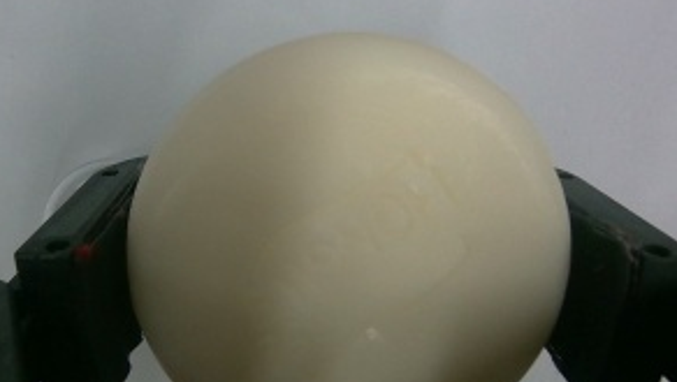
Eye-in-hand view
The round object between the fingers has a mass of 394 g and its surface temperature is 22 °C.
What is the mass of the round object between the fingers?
394 g

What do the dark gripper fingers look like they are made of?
Black plastic

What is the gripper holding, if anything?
It is holding a large, round, cream-coloured object between its two fingers.

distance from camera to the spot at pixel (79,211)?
7.5 centimeters

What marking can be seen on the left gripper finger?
There is a small red mark on it.

